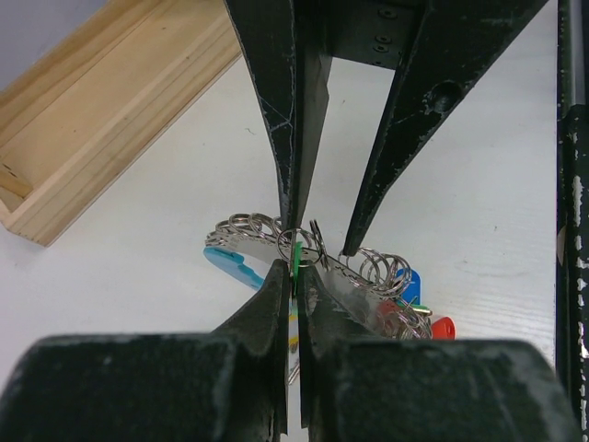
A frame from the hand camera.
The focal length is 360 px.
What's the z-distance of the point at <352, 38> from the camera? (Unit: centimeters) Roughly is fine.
The camera is 13 centimeters from the point at <352, 38>.
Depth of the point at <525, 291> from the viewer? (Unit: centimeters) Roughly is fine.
27 centimeters or so.
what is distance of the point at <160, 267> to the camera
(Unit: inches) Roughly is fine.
Roughly 14 inches.
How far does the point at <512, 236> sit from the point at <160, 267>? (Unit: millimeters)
I get 326 millimeters.
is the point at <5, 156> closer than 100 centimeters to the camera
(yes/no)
Yes.
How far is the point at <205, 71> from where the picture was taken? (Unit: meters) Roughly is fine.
The camera is 0.45 meters from the point at <205, 71>.
